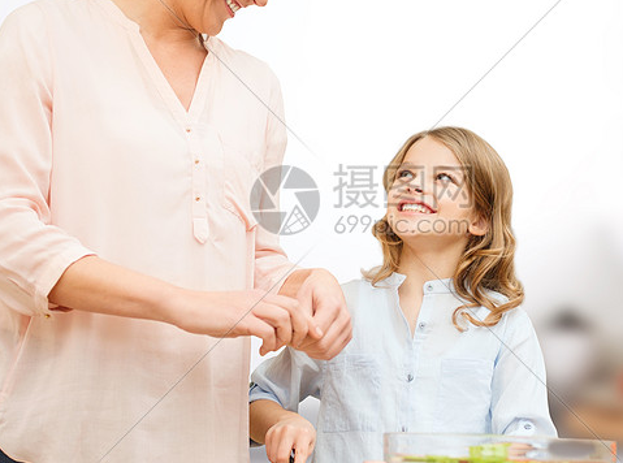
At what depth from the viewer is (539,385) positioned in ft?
5.03

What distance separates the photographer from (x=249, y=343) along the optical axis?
1.33 metres

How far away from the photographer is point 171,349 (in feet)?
4.14

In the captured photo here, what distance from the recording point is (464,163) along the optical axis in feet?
5.43

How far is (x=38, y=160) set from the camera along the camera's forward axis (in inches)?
45.7

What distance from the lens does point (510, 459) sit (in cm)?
95

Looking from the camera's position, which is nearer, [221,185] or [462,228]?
[221,185]

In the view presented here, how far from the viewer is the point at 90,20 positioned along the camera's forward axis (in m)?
1.24

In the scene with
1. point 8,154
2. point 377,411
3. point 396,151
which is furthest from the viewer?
point 396,151

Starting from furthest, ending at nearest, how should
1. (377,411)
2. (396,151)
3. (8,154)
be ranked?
(396,151) > (377,411) > (8,154)

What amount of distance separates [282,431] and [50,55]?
19.2 inches

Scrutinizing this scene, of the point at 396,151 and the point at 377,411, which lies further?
the point at 396,151

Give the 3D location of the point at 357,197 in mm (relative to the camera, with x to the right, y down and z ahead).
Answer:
(67, -51, 1698)

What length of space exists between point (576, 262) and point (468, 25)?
1.65 ft

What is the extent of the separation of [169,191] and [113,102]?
110mm

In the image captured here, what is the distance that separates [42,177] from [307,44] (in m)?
0.99

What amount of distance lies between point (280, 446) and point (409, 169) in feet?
1.69

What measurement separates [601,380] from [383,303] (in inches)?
31.9

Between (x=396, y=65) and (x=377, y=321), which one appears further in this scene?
(x=396, y=65)

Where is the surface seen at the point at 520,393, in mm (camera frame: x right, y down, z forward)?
(276, 213, 1517)

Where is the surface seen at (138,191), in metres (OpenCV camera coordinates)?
(-0.18, -0.04, 1.22)

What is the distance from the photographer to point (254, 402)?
152cm

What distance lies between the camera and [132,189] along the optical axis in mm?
1214
